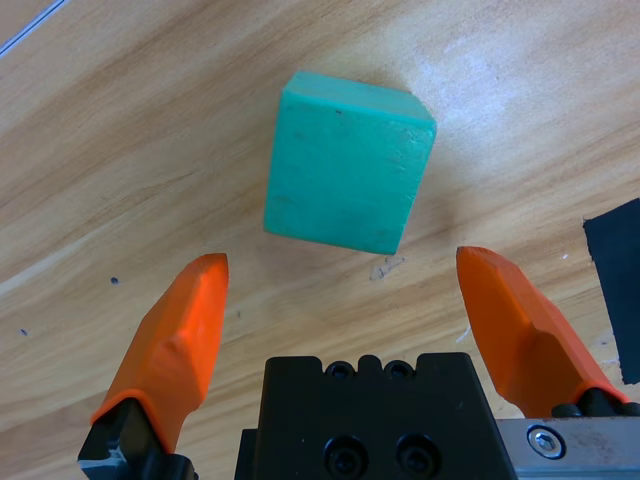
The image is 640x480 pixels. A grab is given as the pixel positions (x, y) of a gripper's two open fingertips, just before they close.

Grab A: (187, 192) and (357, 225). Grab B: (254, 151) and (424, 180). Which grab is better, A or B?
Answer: B

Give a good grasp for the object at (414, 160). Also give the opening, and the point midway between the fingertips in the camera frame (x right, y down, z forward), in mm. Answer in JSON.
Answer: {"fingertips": [[250, 131], [435, 167]], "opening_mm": 63, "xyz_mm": [8, -31, 131]}

